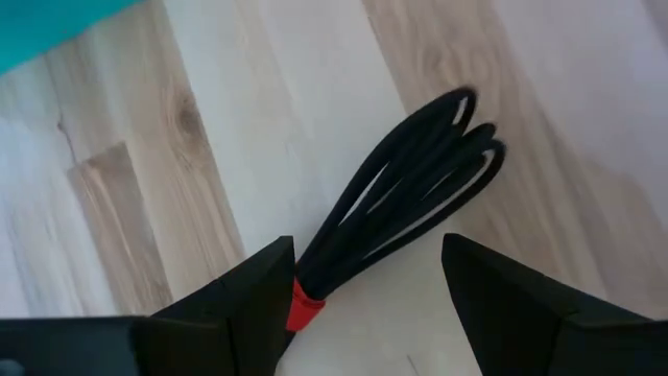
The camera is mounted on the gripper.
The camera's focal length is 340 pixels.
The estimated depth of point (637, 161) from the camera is 12 cm.
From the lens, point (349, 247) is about 12 cm away.
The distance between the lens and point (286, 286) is 9 cm.
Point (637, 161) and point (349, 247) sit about 11 cm from each other.
